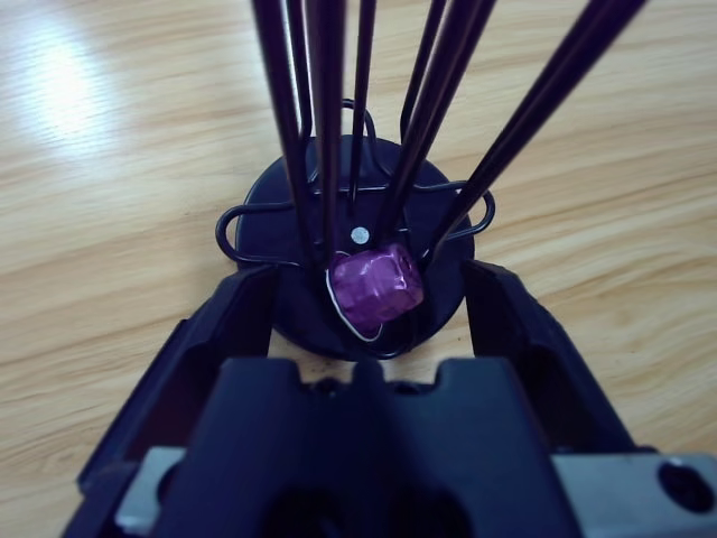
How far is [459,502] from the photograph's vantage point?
42 mm

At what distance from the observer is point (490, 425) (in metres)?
0.05

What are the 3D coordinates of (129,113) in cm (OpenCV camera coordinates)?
(-12.0, -8.6, 16.6)

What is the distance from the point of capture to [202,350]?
7.4 cm

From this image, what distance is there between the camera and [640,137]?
7.78 inches

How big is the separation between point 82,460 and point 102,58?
7.77 inches

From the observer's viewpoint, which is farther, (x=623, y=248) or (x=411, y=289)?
(x=623, y=248)

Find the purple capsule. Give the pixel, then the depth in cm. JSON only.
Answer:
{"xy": [374, 285], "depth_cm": 11.4}

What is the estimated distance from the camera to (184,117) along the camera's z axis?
0.553 feet

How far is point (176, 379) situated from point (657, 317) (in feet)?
0.69

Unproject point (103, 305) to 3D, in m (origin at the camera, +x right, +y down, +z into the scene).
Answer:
(-0.113, 0.009, 0.142)

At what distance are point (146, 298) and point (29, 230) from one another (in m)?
0.06

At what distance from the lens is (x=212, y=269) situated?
15.1 centimetres

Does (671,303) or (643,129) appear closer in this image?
(671,303)

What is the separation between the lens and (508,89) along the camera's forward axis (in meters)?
0.20

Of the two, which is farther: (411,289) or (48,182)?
(48,182)

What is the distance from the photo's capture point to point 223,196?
0.16 metres

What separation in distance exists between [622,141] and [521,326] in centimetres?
19.0
